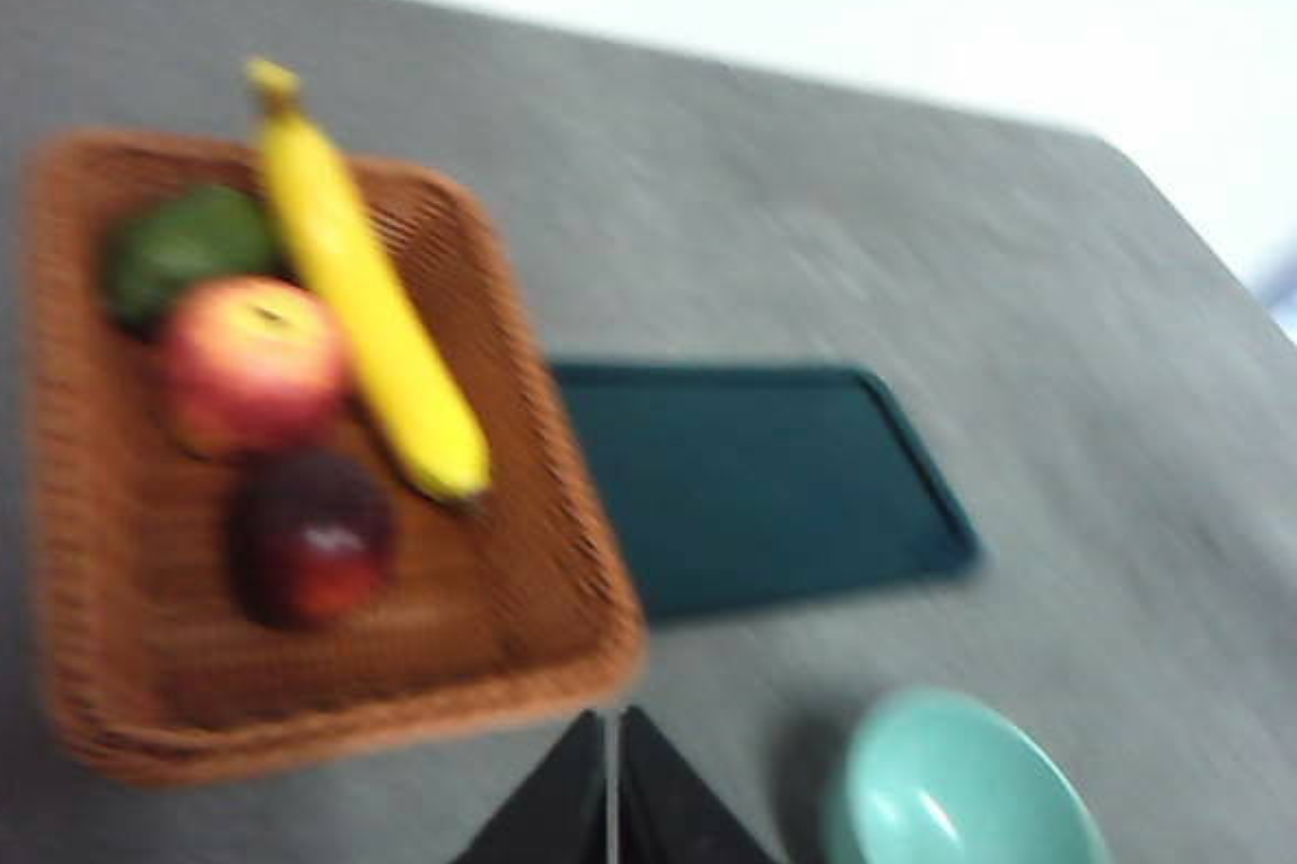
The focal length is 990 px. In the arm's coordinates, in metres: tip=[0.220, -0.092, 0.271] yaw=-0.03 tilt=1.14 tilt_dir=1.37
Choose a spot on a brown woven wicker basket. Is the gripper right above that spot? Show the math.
Brown woven wicker basket: at (530, 631)
Spot straight below the gripper: below the picture
Offset right in the picture ≈ 0.043 m
Offset up in the picture ≈ 0.172 m
Picture right, in the arm's axes = (cos(yaw), sin(yaw)) = (cos(-0.03), sin(-0.03)) = (1.000, -0.030)
Picture up, in the arm's axes = (-sin(yaw), cos(yaw)) = (0.030, 1.000)
Move = offset right × picture right + offset up × picture up = 0.043 × (1.000, -0.030) + 0.172 × (0.030, 1.000) = (0.048, 0.171) m
Target = tip + move = (0.220, -0.092) + (0.048, 0.171) = (0.268, 0.079) m
Distance to move = √(0.048² + 0.171²) = 0.178 m
Lined up (within 0.02 m)? 0.178 ≥ 0.02, so no
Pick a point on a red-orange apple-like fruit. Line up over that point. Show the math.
Red-orange apple-like fruit: at (250, 362)
Spot straight below the gripper: below the picture
Offset right in the picture ≈ -0.084 m
Offset up in the picture ≈ 0.226 m
Picture right, in the arm's axes = (cos(yaw), sin(yaw)) = (cos(-0.03), sin(-0.03)) = (1.000, -0.030)
Picture up, in the arm's axes = (-sin(yaw), cos(yaw)) = (0.030, 1.000)
Move = offset right × picture right + offset up × picture up = -0.084 × (1.000, -0.030) + 0.226 × (0.030, 1.000) = (-0.077, 0.229) m
Target = tip + move = (0.220, -0.092) + (-0.077, 0.229) = (0.143, 0.137) m
Distance to move = √((-0.077)² + 0.229²) = 0.242 m
Lined up before the move (within 0.02 m)? 0.242 ≥ 0.02, so no
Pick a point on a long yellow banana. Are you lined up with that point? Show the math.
Long yellow banana: at (368, 300)
Spot straight below the gripper: below the picture
Offset right in the picture ≈ -0.050 m
Offset up in the picture ≈ 0.294 m
Picture right, in the arm's axes = (cos(yaw), sin(yaw)) = (cos(-0.03), sin(-0.03)) = (1.000, -0.030)
Picture up, in the arm's axes = (-sin(yaw), cos(yaw)) = (0.030, 1.000)
Move = offset right × picture right + offset up × picture up = -0.050 × (1.000, -0.030) + 0.294 × (0.030, 1.000) = (-0.041, 0.295) m
Target = tip + move = (0.220, -0.092) + (-0.041, 0.295) = (0.179, 0.203) m
Distance to move = √((-0.041)² + 0.295²) = 0.298 m
Lined up (within 0.02 m)? 0.298 ≥ 0.02, so no
